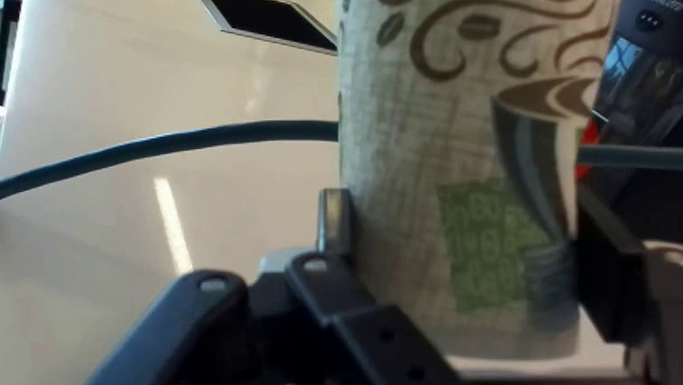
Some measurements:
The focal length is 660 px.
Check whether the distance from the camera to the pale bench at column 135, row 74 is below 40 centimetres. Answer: No.
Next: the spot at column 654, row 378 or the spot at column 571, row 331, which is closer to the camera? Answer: I'd say the spot at column 654, row 378.
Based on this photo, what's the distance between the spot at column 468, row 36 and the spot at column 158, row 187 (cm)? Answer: Close to 28 centimetres.
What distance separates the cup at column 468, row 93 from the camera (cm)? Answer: I'd estimate 13 centimetres.
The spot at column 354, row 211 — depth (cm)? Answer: The spot at column 354, row 211 sits about 15 centimetres away.
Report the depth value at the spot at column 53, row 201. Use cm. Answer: Somewhere near 33 centimetres.
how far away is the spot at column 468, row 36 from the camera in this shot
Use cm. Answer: I'd estimate 13 centimetres.
